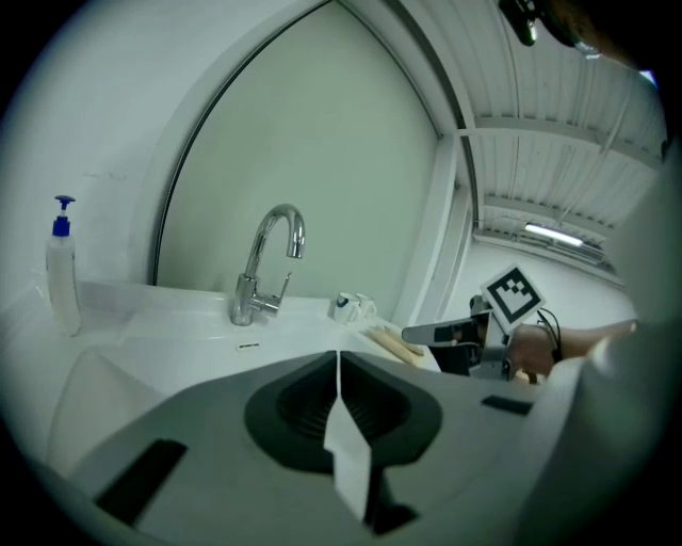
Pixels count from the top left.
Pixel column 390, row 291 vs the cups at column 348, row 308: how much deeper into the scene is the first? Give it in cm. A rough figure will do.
Around 70 centimeters.
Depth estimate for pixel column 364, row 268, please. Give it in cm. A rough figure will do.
Around 90 centimeters.
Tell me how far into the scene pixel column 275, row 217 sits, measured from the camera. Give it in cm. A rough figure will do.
Around 26 centimeters.
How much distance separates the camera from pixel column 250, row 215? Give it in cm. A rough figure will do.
Around 44 centimeters.
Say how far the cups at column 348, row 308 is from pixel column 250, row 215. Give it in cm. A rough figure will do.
Around 42 centimeters.
